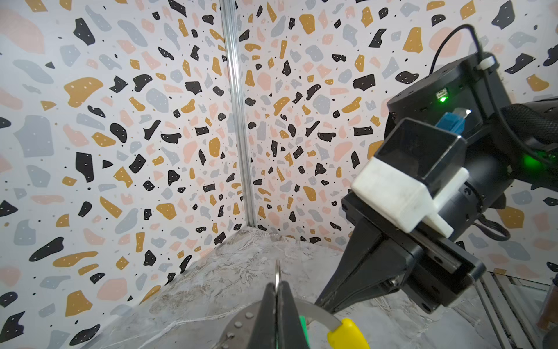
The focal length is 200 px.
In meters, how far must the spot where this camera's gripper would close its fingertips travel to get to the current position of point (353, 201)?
0.115

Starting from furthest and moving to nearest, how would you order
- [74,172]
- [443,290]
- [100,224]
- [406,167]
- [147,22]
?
[147,22] → [100,224] → [74,172] → [443,290] → [406,167]

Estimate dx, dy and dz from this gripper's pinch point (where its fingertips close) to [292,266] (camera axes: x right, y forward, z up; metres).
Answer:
(0.053, 0.489, -0.180)

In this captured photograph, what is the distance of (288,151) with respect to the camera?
0.722 m

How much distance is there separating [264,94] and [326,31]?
262 millimetres

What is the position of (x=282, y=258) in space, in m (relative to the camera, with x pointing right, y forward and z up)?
(0.024, 0.619, -0.222)

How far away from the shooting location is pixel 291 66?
63.5 centimetres

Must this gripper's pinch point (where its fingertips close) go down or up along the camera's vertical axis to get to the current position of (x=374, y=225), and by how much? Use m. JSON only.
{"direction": "up", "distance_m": 0.019}

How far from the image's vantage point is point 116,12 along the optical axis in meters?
0.441

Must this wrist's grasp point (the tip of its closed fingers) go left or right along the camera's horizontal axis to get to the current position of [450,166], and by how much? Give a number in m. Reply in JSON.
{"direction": "right", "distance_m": 0.083}

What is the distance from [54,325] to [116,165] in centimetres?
32.2

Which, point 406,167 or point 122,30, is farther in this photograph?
point 122,30

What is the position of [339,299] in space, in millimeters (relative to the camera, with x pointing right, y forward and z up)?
(50, 151, -83)

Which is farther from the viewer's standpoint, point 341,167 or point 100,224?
point 341,167

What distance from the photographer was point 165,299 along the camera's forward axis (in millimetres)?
508

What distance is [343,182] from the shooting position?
0.648 metres

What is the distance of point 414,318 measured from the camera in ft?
1.347

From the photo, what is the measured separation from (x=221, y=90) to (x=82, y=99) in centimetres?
39.4

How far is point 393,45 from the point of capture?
1.624ft

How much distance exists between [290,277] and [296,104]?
51.1 cm

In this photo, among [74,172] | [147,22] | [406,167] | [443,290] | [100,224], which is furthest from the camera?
[147,22]

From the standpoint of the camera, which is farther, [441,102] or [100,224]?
[100,224]

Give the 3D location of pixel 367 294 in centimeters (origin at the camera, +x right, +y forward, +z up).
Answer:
(8.1, 16.9, -9.0)

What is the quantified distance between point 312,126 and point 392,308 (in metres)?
0.510

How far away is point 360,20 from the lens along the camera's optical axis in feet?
1.684

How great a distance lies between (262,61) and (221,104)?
201 mm

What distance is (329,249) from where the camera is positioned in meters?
0.648
